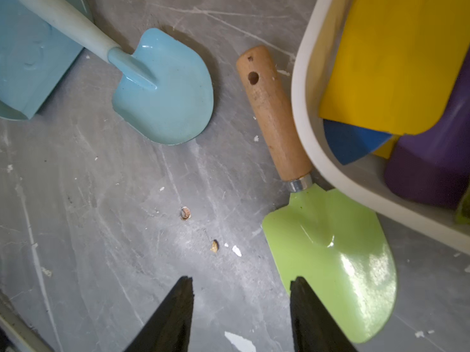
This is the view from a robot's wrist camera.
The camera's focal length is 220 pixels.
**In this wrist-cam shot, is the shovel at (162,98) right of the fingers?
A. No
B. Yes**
A.

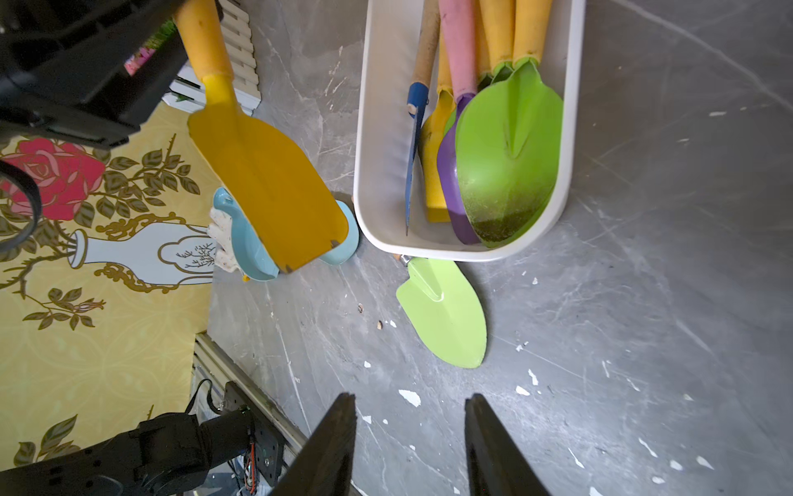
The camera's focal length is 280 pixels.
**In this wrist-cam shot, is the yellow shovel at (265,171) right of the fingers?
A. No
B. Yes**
A.

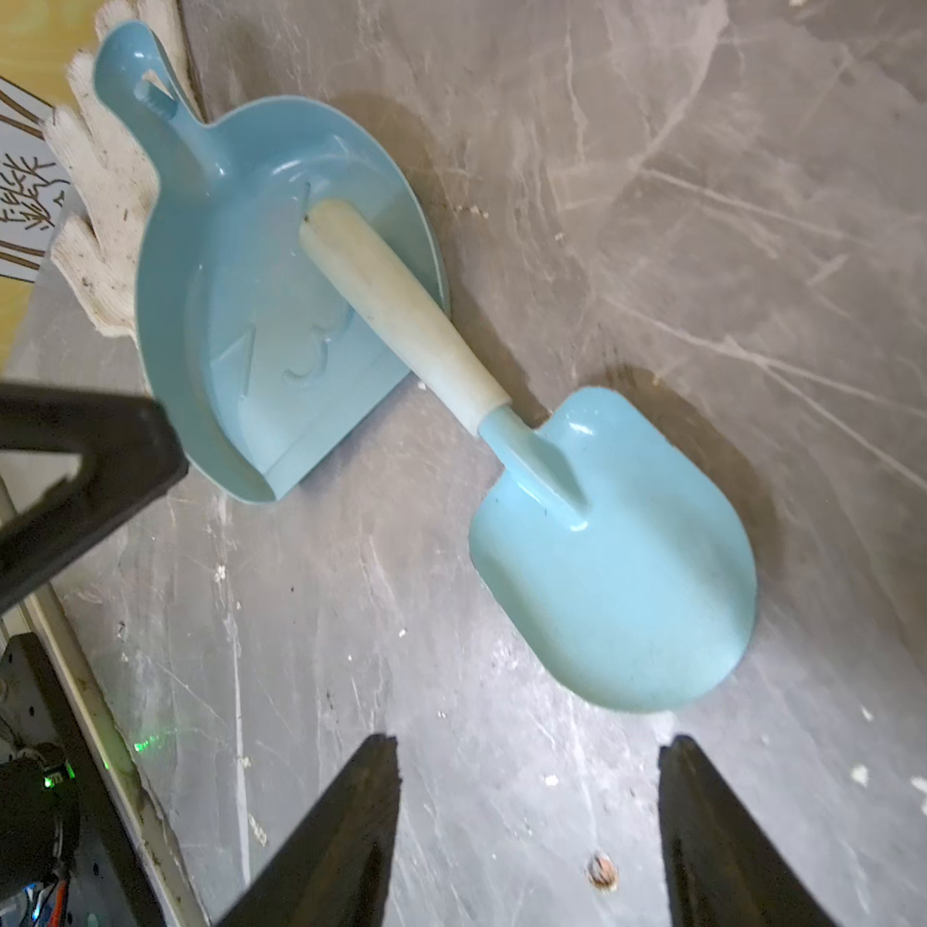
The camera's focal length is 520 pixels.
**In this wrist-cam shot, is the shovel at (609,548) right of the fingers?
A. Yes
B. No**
A.

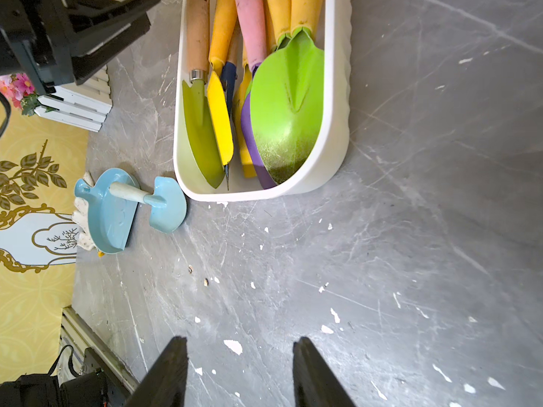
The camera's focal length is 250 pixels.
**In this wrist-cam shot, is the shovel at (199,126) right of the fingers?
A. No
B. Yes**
A.

